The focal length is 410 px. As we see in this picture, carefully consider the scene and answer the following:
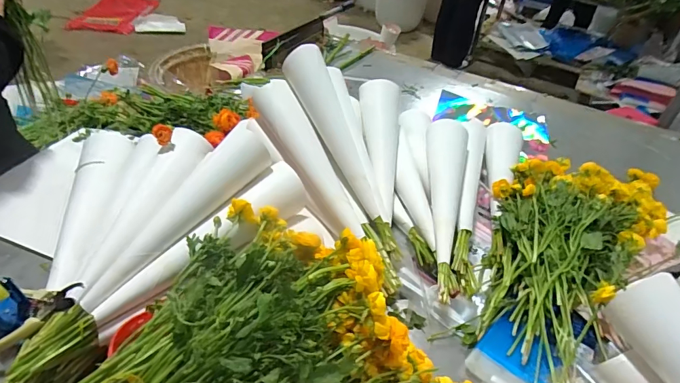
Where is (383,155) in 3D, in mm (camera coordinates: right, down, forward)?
(106, -88, 993)

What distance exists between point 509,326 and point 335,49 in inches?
50.23

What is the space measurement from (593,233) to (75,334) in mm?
947

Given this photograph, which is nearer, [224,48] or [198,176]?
[198,176]

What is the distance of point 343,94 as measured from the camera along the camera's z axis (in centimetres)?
95.4

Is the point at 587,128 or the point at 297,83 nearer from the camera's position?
the point at 297,83

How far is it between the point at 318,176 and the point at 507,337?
478 millimetres

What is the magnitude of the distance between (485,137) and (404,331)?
76.4 cm

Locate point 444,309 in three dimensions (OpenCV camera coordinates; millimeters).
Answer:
(200, 227, 789)

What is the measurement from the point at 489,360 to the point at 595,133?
4.275 feet

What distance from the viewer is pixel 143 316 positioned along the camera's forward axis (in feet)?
2.141

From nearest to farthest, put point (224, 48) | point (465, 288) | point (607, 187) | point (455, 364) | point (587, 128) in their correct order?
1. point (455, 364)
2. point (465, 288)
3. point (607, 187)
4. point (587, 128)
5. point (224, 48)

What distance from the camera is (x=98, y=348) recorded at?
64.8 cm

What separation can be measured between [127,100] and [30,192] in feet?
1.206

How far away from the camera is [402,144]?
1.085 m

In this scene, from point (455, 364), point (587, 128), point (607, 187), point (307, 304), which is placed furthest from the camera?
point (587, 128)

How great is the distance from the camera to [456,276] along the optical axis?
82.1 cm

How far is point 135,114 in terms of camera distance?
1.151m

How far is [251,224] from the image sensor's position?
2.451ft

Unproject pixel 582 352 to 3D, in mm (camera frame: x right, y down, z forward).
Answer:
(446, 296, 756)

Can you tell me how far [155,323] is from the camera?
60.7cm

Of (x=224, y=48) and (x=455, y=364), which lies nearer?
(x=455, y=364)

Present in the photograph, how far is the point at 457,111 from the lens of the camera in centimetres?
137.1
